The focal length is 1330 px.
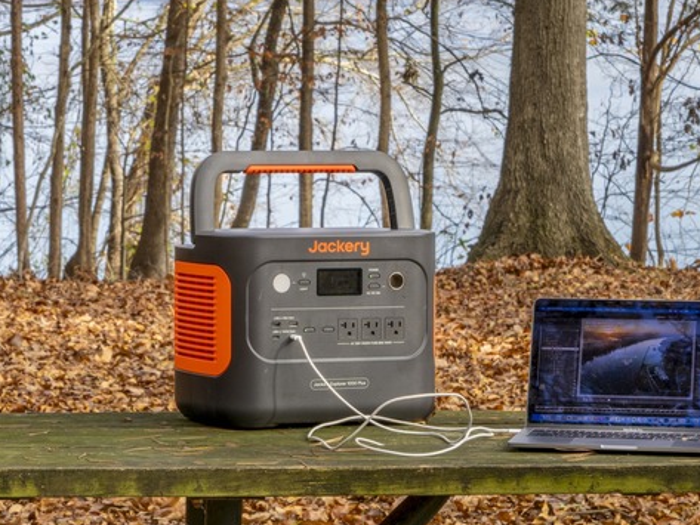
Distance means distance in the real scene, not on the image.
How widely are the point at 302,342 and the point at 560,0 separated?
39.7ft

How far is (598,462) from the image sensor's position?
2.79 m

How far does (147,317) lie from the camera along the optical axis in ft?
38.7

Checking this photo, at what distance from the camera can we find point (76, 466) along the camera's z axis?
8.64 ft

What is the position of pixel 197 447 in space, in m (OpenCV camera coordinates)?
(-0.33, 0.40, 2.90)

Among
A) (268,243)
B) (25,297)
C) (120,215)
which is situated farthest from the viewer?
(120,215)

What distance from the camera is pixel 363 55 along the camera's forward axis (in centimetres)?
2055

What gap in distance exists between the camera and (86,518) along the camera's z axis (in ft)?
18.6

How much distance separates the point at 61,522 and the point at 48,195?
18.2 metres

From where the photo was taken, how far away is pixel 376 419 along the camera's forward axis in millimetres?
3200

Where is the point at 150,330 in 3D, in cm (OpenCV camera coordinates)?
(-164, 56, 1089)

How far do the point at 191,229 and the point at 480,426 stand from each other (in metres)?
0.86

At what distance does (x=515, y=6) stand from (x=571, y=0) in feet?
2.14

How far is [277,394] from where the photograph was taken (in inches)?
121

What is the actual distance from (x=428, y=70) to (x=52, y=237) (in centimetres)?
660

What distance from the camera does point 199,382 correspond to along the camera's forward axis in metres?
3.18

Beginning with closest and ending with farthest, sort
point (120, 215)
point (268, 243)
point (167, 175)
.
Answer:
1. point (268, 243)
2. point (167, 175)
3. point (120, 215)

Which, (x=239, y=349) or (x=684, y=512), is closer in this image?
(x=239, y=349)

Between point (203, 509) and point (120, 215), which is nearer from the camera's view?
point (203, 509)

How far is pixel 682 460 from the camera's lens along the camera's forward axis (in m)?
2.82

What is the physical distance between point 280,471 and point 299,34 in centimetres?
1707

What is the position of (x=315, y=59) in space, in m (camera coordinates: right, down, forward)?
(-0.53, -3.13, 20.48)
